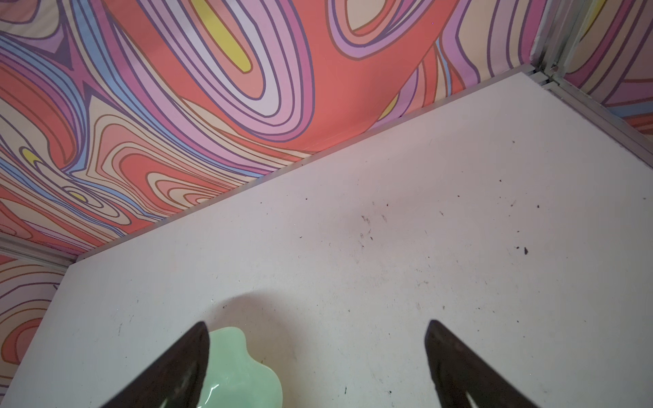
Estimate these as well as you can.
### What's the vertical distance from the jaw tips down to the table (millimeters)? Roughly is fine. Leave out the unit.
210

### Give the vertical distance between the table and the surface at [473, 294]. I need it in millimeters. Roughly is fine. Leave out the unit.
0

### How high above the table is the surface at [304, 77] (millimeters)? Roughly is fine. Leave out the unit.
124

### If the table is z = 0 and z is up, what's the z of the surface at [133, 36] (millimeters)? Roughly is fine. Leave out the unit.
272

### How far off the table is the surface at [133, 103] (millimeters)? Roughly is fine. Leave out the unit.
212

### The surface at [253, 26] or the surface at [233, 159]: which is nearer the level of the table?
surface at [233, 159]

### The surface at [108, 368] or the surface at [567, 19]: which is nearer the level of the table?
surface at [108, 368]

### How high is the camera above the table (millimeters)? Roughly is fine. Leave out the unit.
308

